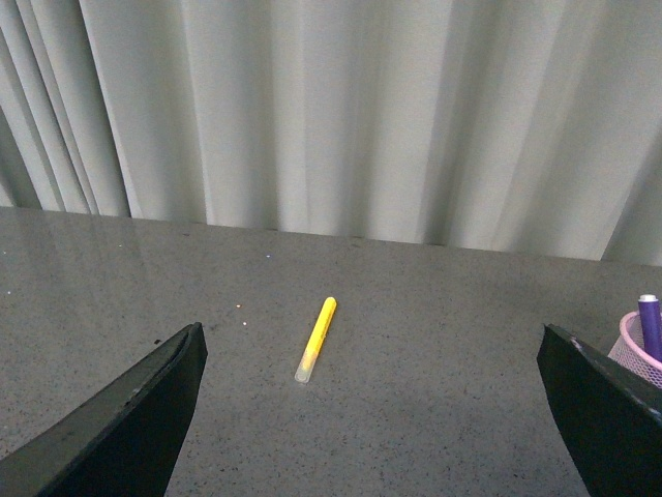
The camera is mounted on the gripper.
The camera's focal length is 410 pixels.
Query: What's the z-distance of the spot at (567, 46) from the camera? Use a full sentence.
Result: The photo places the spot at (567, 46) at a depth of 51.8 centimeters.
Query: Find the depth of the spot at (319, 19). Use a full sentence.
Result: The spot at (319, 19) sits 51.7 centimeters from the camera.
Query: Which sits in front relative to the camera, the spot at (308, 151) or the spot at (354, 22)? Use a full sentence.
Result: Of the spot at (308, 151) and the spot at (354, 22), the lower depth value goes to the spot at (354, 22).
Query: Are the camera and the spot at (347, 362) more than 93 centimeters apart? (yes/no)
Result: no
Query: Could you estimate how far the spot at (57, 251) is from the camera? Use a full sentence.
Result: Seen from the camera, the spot at (57, 251) lies at a depth of 62.5 centimeters.
